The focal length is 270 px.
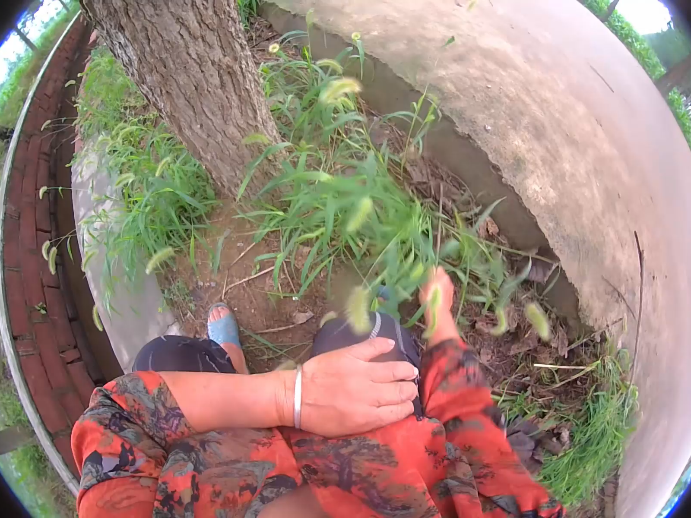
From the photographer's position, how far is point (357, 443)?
0.18 m

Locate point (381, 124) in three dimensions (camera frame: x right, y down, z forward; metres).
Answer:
(0.101, -0.379, 0.676)

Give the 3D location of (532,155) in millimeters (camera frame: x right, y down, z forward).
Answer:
(472, -262, 512)

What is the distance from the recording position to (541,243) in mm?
499

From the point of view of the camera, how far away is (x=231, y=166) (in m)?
0.42

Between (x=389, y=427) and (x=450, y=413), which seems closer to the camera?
(x=389, y=427)

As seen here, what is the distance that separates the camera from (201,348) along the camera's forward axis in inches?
13.22

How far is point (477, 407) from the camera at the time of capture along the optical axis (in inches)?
10.17

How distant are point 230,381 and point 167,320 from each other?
0.61 metres

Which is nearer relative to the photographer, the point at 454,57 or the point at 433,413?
the point at 433,413

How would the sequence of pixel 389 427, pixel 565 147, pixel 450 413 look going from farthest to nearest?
pixel 565 147 > pixel 450 413 > pixel 389 427

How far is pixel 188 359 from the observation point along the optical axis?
0.29 meters

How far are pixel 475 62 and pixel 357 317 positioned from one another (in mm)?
828

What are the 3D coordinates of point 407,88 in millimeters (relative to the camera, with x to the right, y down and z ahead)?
(161, -446, 579)

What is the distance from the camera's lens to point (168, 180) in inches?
21.40

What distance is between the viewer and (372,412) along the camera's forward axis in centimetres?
19.9

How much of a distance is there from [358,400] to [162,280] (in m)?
0.75

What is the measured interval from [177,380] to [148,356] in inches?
4.18

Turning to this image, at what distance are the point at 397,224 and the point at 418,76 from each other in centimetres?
40.9

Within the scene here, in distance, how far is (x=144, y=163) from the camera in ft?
1.68

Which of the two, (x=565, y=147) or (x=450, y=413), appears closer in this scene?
(x=450, y=413)

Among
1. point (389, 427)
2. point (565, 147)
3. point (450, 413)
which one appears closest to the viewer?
point (389, 427)

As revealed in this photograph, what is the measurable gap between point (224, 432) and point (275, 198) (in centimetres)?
51.8
